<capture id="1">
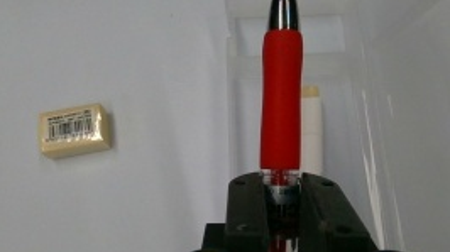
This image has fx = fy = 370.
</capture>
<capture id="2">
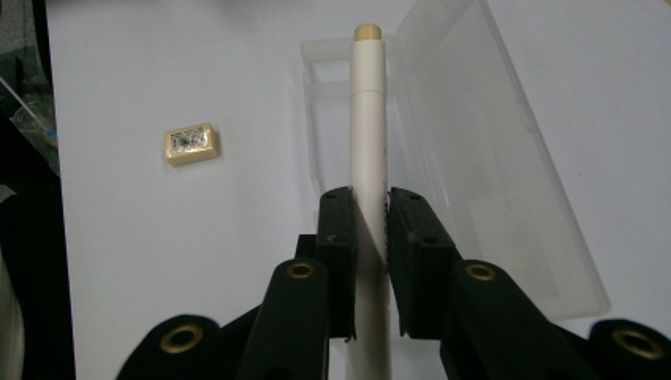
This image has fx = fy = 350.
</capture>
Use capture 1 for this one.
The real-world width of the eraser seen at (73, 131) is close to 24 millimetres.
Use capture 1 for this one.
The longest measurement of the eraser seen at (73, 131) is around 36 millimetres.
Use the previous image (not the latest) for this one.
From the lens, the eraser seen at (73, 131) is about 187 millimetres away.
